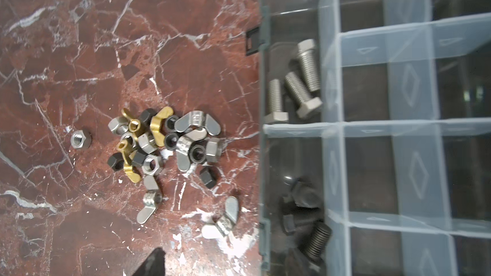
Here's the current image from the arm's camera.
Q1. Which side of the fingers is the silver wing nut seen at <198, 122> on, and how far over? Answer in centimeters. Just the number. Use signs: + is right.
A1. -3.4

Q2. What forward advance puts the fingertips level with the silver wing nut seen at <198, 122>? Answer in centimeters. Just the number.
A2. 15.5

